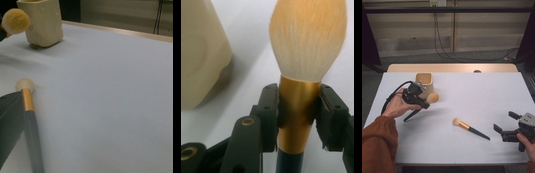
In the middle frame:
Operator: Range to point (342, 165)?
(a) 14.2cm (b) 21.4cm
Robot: (a) 14.2cm
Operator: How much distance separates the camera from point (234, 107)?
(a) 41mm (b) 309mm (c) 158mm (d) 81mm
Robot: (c) 158mm
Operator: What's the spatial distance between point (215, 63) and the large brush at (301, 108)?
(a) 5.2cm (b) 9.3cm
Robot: (b) 9.3cm
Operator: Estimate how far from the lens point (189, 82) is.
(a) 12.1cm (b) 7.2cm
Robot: (a) 12.1cm
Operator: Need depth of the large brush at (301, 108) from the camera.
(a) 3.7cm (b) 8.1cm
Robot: (b) 8.1cm
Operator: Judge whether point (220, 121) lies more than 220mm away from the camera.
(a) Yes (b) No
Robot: (b) No
